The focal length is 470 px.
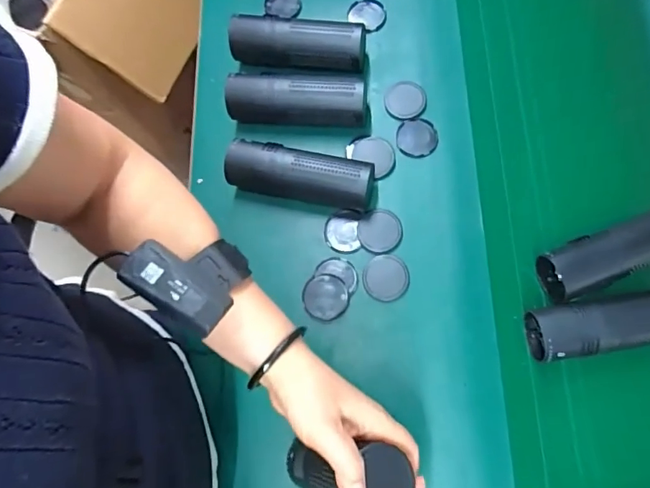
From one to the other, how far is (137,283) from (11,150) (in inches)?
3.97

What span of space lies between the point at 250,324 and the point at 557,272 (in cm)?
32.7

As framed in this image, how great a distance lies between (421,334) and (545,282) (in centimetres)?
14.5

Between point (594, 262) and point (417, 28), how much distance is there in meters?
0.37

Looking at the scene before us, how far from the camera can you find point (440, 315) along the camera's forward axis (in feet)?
1.67

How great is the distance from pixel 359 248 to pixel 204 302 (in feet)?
0.87

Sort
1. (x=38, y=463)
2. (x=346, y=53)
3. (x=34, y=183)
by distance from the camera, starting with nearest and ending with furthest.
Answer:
1. (x=38, y=463)
2. (x=34, y=183)
3. (x=346, y=53)

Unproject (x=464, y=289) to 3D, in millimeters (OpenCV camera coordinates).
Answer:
(156, 50, 510)

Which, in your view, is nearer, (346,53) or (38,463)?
(38,463)

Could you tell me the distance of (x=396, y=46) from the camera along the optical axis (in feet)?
2.00

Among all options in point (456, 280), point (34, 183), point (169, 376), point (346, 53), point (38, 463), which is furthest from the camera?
point (346, 53)

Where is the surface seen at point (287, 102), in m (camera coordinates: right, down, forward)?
(-0.043, -0.165, 0.551)

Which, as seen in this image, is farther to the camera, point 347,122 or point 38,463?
point 347,122

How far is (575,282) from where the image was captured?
46.6 cm

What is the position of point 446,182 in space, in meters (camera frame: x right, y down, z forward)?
(0.146, -0.073, 0.547)

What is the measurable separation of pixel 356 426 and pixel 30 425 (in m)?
0.21

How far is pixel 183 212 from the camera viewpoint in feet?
1.16

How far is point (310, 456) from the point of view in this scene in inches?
16.67

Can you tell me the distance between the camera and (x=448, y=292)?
0.51m

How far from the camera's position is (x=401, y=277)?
1.693 feet

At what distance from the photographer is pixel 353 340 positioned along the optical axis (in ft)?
1.71

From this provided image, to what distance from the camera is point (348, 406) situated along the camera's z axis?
1.110ft

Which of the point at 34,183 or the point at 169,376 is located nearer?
the point at 34,183
